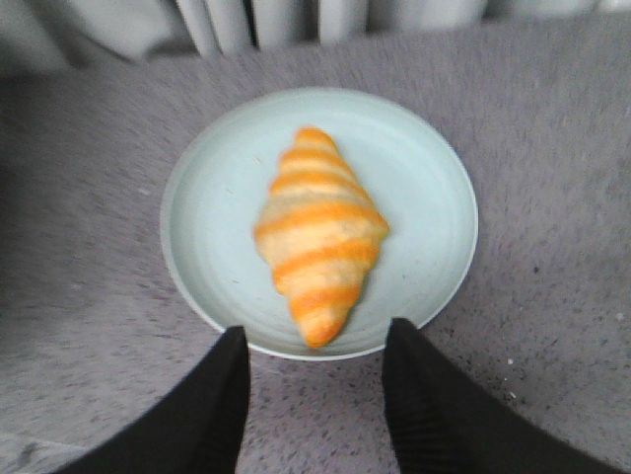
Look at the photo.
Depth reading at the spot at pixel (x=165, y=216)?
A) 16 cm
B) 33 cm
B) 33 cm
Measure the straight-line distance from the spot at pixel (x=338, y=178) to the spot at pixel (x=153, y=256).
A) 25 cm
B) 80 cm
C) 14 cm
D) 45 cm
C) 14 cm
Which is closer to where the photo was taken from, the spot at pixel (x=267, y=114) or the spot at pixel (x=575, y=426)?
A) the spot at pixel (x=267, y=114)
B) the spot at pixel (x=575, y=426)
B) the spot at pixel (x=575, y=426)
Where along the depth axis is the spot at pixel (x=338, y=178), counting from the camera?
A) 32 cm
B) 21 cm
A) 32 cm
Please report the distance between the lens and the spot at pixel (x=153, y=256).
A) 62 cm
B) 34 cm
B) 34 cm
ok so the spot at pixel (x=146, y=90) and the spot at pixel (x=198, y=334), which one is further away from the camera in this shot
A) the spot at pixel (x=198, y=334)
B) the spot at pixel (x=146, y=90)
B) the spot at pixel (x=146, y=90)
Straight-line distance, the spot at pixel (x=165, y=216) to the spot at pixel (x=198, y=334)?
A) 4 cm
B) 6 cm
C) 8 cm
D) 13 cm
C) 8 cm
